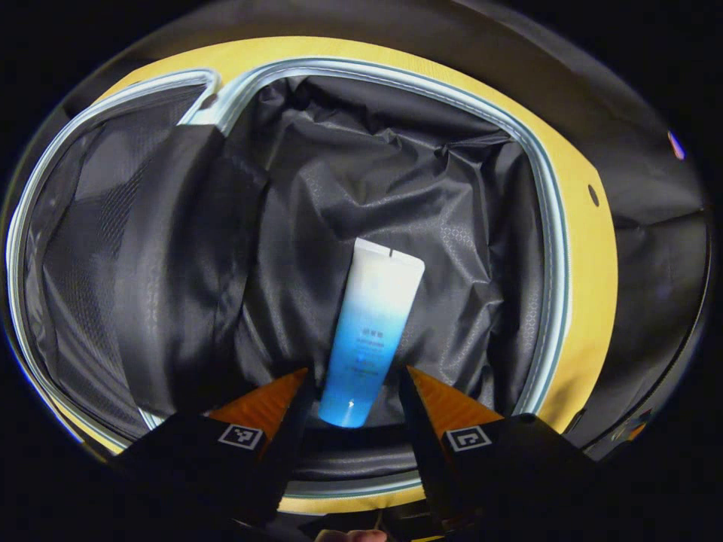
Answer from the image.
> distance camera the surface at [236, 261]
around 0.110 m
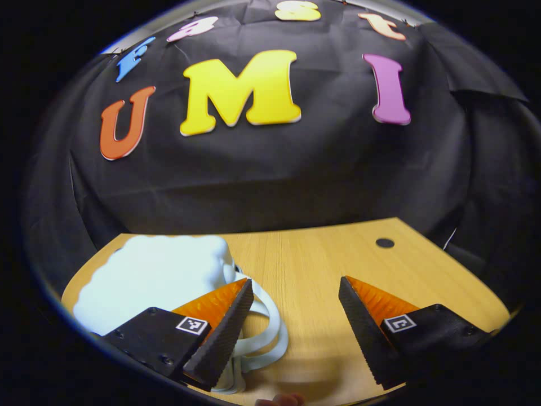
> distance camera the surface at [194, 213]
around 0.524 m
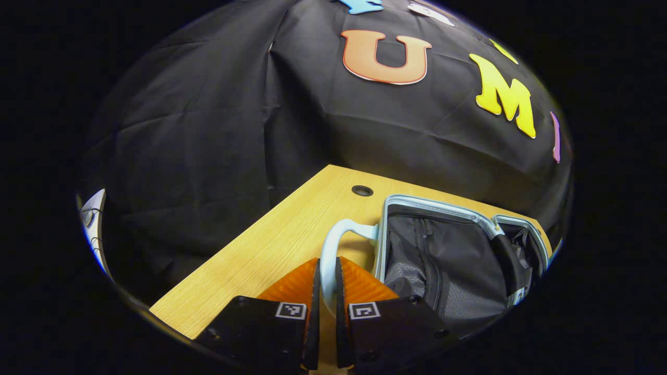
> distance camera the surface at [369, 163]
around 0.487 m
